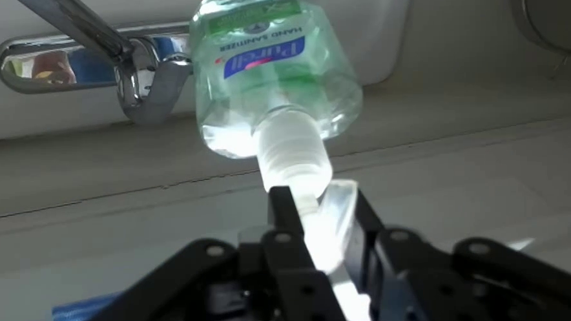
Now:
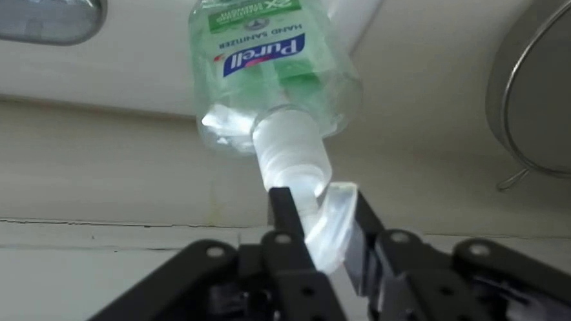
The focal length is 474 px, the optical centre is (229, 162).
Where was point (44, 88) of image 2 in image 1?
hidden
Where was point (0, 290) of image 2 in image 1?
[248, 211]
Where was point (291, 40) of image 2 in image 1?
moved
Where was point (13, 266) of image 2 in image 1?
[249, 199]
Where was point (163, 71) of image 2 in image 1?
hidden
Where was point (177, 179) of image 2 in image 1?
hidden
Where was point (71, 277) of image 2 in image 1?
hidden
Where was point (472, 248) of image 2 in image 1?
on the gripper
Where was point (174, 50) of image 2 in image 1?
hidden
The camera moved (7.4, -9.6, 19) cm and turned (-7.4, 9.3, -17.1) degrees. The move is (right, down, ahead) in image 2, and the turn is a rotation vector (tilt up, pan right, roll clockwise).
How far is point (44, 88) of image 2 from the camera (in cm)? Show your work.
Same point in image 1: hidden, so can't triangulate
Estimated depth ≈ 33.0 cm
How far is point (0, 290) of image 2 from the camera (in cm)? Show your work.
Same point in image 1: (248, 211)
Lens distortion: small
With the camera's turn undone = (248, 211) rotated by (7.4, -9.3, 17.1) degrees = (166, 142)
Disparity in x = 166 - 0 = 166 px
Pixels from centre = 166 - 229 = -63 px
Depth = (focal length × move right - pixels from centre × move ahead) / disparity = (474 × 7.4 - (-63) × 19) / 166 = (3507.6 - (-1197)) / 166 = 4704.6 / 166 = 28.3 cm
